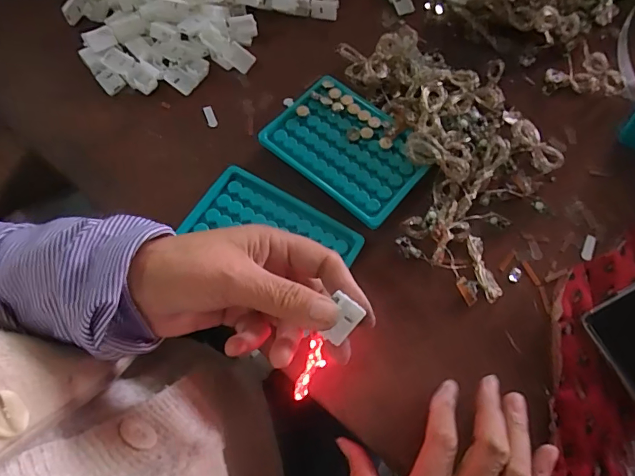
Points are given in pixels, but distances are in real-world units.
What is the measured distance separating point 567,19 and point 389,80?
0.188 meters

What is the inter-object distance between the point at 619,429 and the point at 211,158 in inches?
14.93

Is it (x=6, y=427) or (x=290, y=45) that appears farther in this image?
(x=290, y=45)

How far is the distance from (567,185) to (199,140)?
0.334 metres

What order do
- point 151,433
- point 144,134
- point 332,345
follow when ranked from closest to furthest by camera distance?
point 332,345 → point 151,433 → point 144,134

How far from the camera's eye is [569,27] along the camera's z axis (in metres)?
0.435

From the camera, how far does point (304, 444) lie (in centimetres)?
43.7

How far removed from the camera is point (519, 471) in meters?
0.263

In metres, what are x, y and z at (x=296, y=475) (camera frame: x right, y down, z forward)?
(-0.020, 0.230, 0.424)

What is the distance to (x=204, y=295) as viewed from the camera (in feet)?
0.794

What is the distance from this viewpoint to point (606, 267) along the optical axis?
1.167 ft

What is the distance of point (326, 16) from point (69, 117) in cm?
27.7

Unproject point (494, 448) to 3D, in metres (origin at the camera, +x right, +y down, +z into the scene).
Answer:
(0.107, 0.128, 0.266)

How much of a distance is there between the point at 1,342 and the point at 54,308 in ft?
0.094

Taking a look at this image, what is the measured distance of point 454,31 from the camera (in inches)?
17.94

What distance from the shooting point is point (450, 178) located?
1.246ft

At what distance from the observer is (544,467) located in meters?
0.286

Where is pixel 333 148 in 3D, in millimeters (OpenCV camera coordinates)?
(14, -79, 387)

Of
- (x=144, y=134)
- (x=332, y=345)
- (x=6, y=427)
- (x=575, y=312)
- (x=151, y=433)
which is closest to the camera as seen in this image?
(x=6, y=427)

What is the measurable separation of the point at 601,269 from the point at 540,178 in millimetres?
91

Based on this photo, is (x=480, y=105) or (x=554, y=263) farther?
(x=480, y=105)

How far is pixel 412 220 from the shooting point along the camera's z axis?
0.361 metres

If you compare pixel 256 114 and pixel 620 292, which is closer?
pixel 620 292
